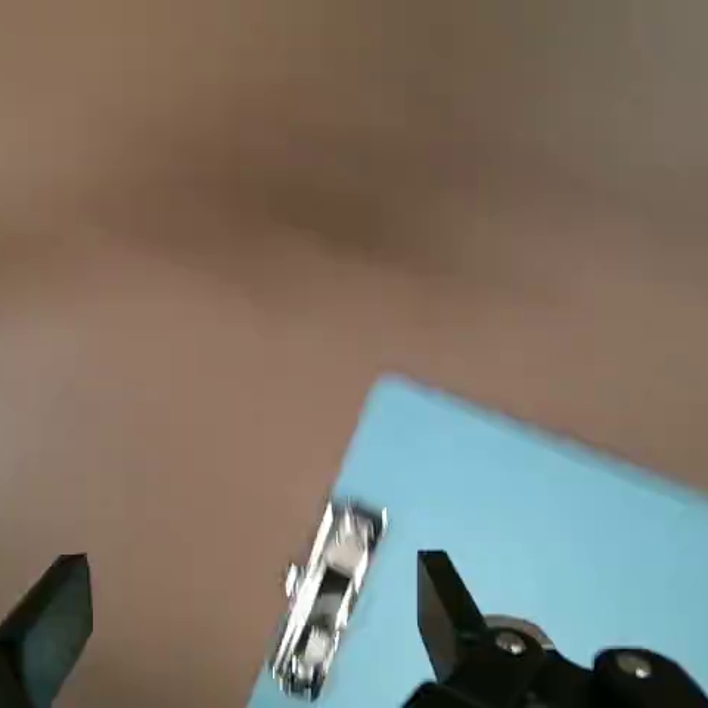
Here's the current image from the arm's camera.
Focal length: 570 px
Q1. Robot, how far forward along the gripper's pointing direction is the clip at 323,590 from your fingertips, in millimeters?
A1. The clip at 323,590: 116 mm.

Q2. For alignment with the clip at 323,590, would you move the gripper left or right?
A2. That's right.

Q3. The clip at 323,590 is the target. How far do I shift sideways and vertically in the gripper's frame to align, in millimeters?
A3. It's 25 mm to the right and 74 mm down in the gripper's frame.

